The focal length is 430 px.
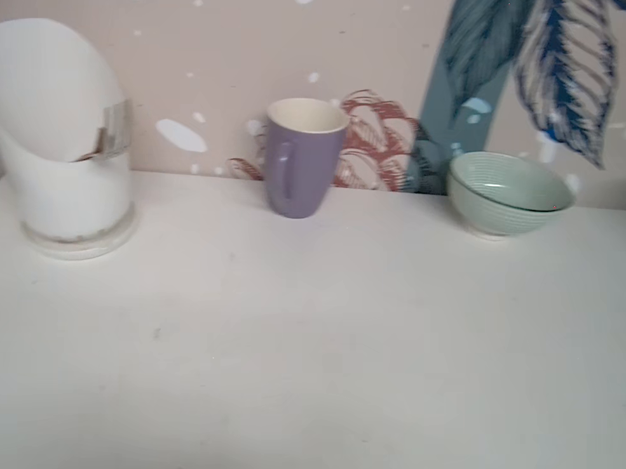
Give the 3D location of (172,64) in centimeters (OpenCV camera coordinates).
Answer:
(-15.9, -17.9, 46.6)

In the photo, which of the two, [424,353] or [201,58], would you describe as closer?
[424,353]

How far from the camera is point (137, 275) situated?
373 mm

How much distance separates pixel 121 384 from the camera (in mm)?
285

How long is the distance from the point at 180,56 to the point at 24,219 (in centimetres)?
23.7

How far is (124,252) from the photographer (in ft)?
1.292

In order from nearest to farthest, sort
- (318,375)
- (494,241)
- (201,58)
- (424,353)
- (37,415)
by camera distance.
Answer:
1. (37,415)
2. (318,375)
3. (424,353)
4. (201,58)
5. (494,241)

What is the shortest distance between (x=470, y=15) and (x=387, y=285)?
275 millimetres

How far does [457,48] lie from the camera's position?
1.674 ft

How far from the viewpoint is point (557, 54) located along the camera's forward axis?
531 millimetres

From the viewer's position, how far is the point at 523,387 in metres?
0.362

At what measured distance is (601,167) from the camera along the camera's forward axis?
0.606m

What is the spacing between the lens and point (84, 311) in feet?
1.072

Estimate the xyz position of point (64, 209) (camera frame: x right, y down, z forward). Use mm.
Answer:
(-215, -21, 334)

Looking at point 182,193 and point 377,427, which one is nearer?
point 377,427

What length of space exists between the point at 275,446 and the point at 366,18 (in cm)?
40.3

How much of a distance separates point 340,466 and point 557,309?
0.267 m

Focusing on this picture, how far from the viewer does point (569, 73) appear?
54.5 cm

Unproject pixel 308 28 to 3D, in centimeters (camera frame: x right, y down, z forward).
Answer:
(-1.1, -20.3, 47.4)

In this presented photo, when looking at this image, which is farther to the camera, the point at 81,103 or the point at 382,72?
the point at 382,72

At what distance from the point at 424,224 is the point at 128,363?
0.354 metres

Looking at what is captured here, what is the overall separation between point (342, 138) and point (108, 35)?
273 millimetres

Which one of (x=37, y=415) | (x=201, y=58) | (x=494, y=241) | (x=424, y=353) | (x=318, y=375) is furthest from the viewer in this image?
(x=494, y=241)
